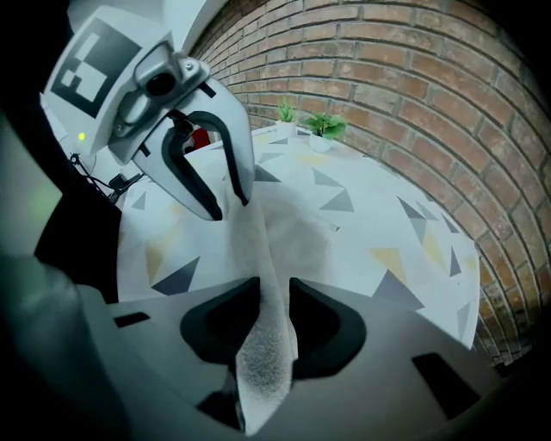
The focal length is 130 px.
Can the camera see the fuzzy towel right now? Yep
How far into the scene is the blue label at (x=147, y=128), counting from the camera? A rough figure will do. I don't see any blue label in this image.
